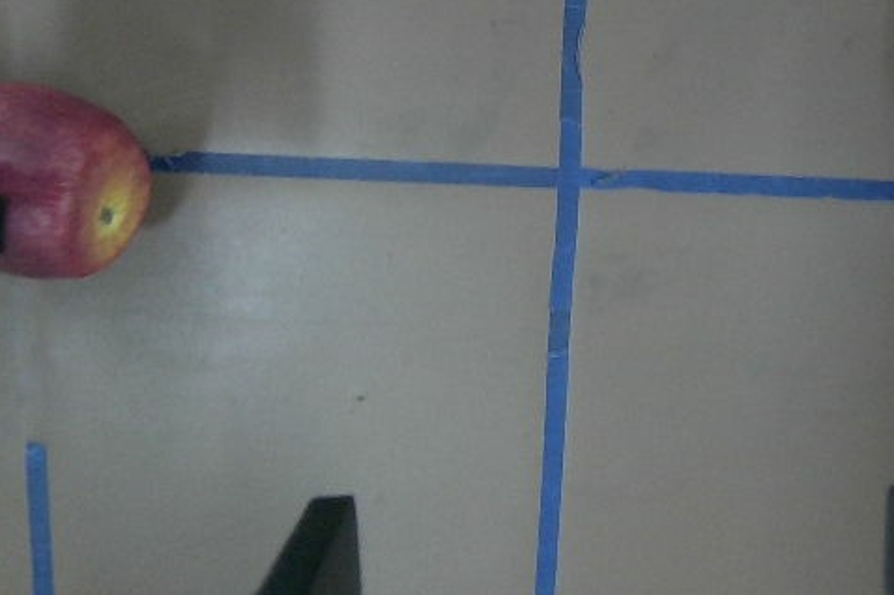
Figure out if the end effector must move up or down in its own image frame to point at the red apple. That's a move up.
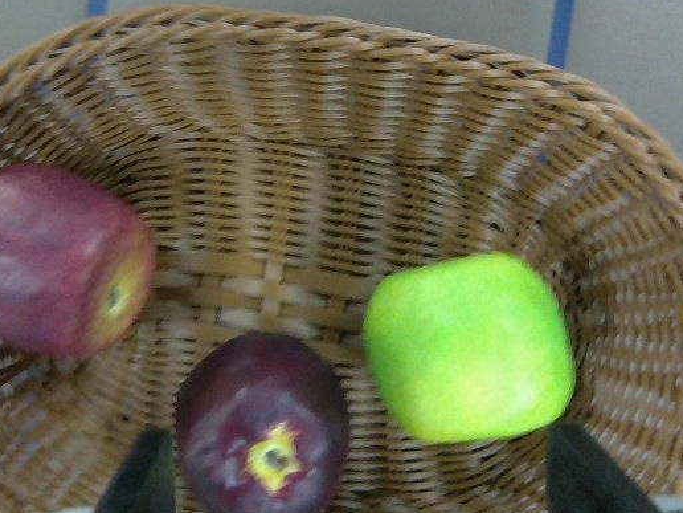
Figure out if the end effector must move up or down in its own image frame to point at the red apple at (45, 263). That's a move up.
